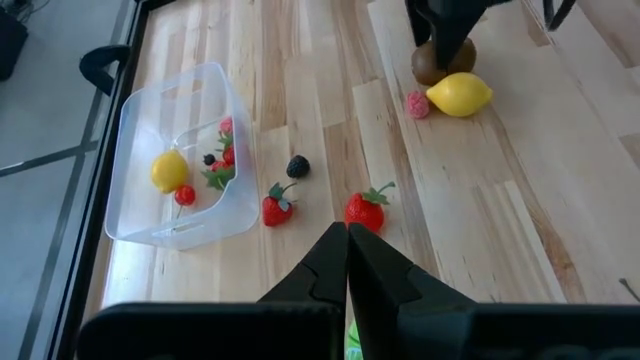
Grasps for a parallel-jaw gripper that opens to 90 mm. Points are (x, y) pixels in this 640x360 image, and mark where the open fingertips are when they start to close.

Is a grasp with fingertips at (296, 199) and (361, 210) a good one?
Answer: No

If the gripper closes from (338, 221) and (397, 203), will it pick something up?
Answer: Yes

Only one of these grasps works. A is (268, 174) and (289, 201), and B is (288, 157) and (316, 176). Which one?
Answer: B

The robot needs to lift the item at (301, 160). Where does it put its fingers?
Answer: [[287, 161], [311, 179]]

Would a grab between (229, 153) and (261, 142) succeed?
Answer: Yes

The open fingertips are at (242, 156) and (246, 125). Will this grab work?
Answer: No

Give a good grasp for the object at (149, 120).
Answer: [[228, 146], [260, 134]]

